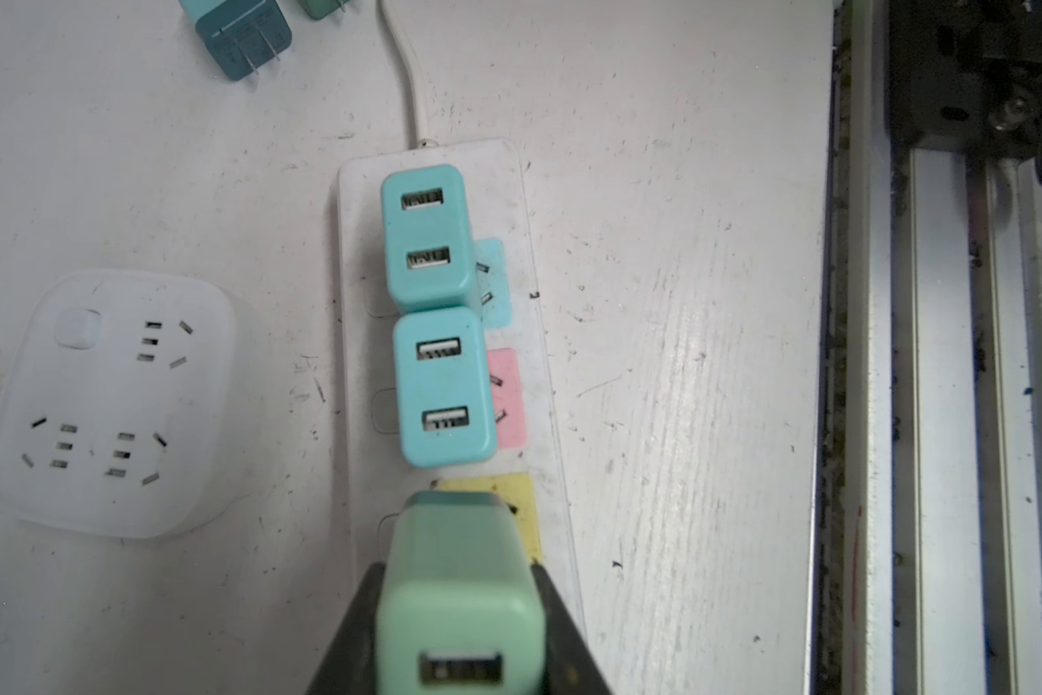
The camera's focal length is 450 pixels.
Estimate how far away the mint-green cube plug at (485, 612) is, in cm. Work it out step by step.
True size ≈ 2.6 cm
Edges: (375, 612), (545, 612)
Size in pixels = 545 - 375 = 170 px
Distance from the camera = focal length · true size / size in pixels = 450 · 2.6 / 170 = 6.9 cm
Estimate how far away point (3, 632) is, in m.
0.191
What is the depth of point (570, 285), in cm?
20.1
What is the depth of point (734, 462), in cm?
18.0
